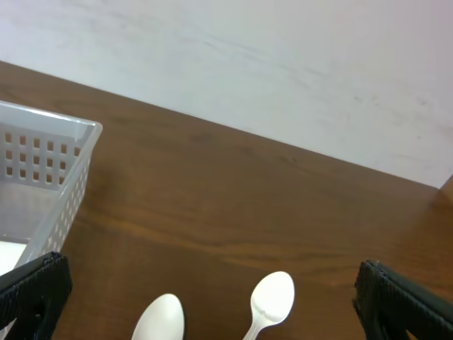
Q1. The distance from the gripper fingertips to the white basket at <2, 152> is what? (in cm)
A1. 31.4 centimetres

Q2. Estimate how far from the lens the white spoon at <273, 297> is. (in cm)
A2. 29.5 centimetres

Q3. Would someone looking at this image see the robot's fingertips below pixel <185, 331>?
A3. No

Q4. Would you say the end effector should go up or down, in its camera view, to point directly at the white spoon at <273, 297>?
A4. Down

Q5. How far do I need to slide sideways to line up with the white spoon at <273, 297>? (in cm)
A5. 6.0 centimetres to the right

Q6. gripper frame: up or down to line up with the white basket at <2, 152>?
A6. Down

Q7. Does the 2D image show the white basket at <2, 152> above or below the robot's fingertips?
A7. Above

